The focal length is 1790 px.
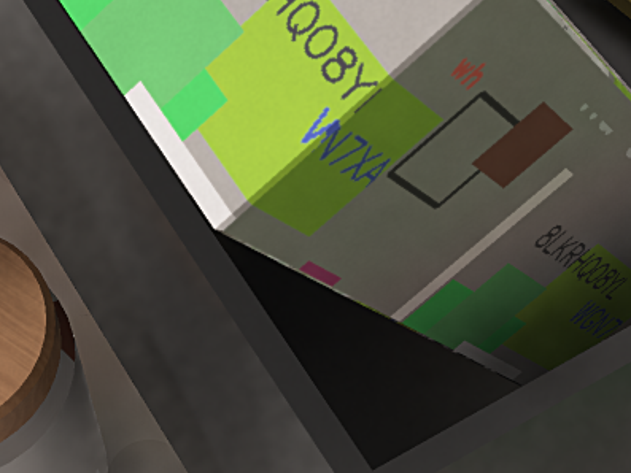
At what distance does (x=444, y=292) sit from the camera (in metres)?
0.36

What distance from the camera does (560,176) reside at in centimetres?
34.7

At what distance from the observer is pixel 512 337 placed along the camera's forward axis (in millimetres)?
396

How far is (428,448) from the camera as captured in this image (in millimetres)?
344

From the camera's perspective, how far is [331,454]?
1.128 ft

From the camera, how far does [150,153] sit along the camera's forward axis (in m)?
0.38
